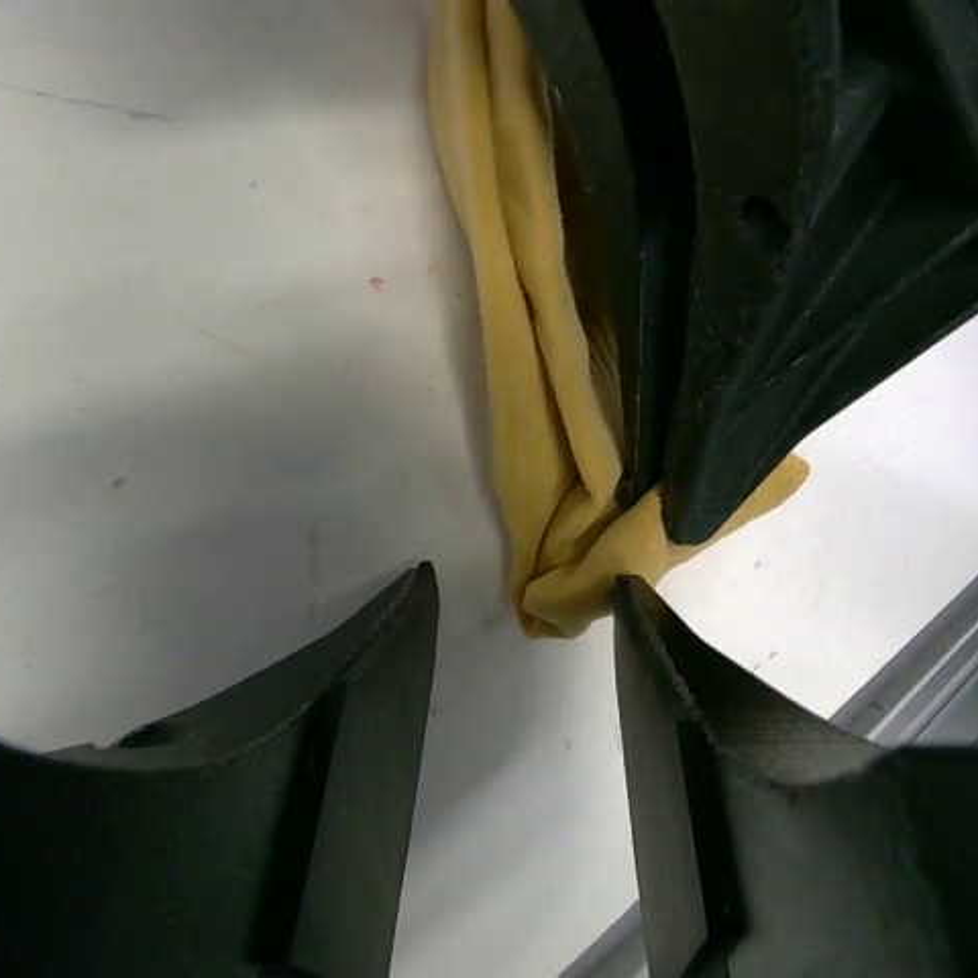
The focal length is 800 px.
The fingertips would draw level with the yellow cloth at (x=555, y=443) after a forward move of 2.4 cm.
